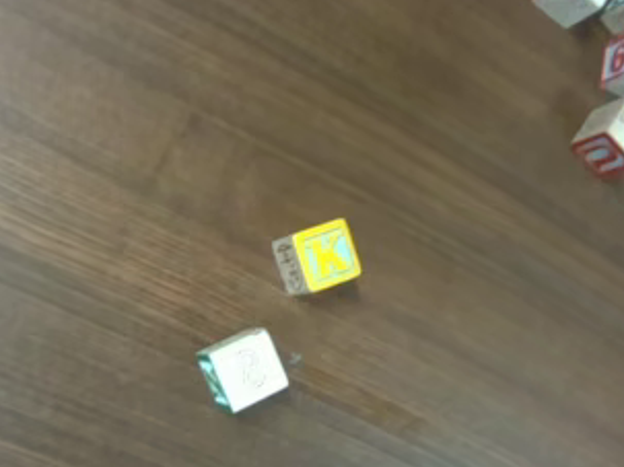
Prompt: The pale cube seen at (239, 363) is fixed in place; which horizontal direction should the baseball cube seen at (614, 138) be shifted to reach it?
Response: left

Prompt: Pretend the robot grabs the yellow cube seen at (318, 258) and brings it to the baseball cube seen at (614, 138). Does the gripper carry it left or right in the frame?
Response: right

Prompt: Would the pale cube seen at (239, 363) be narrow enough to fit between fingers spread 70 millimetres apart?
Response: yes

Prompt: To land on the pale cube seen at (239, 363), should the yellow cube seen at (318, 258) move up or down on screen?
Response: down

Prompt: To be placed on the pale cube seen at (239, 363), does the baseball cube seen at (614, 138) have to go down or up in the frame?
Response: down

